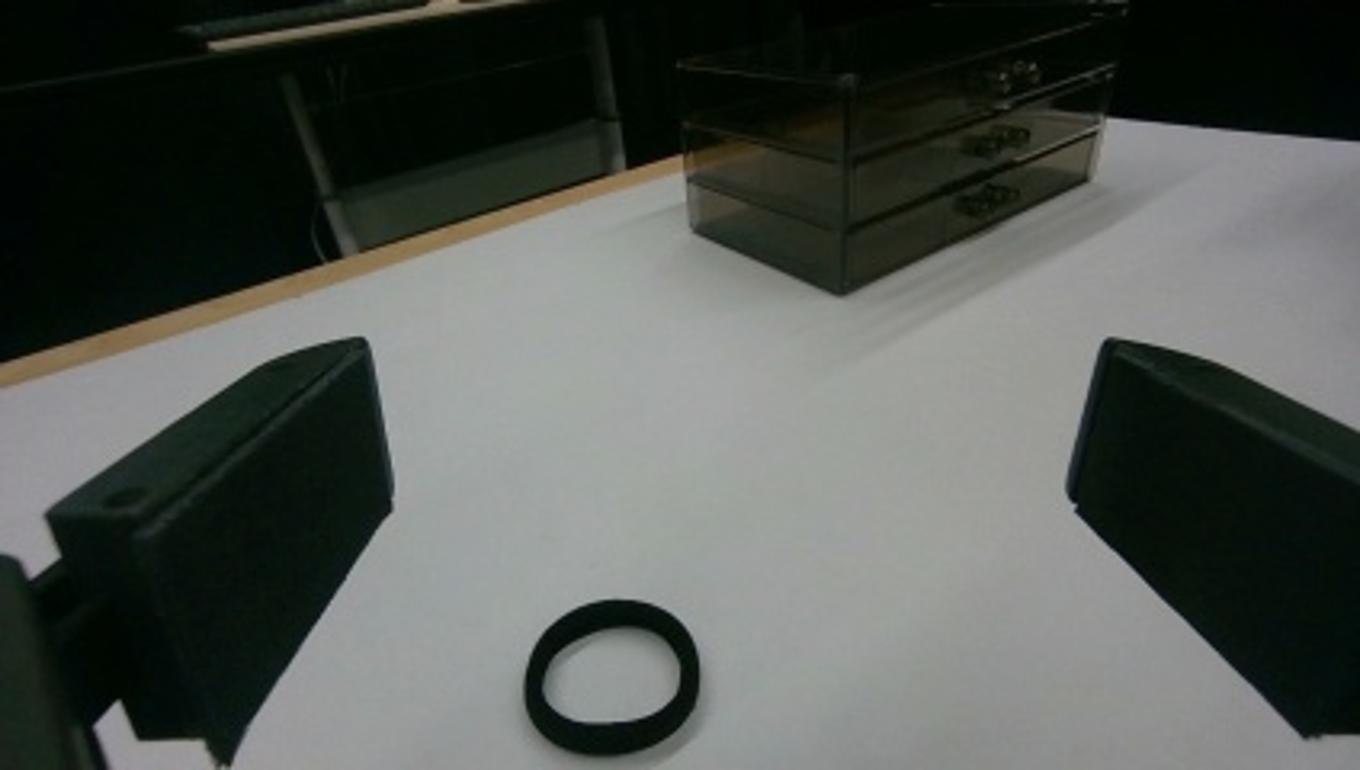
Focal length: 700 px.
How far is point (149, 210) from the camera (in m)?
1.527
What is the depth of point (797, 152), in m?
0.342
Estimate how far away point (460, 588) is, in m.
0.220
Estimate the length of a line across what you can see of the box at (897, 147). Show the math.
True size ~ 26.7 cm
Opposite edges: (688, 193), (1108, 102)
Size in pixels = sqrt((1108 - 688)**2 + (193 - 102)**2) = 430 px
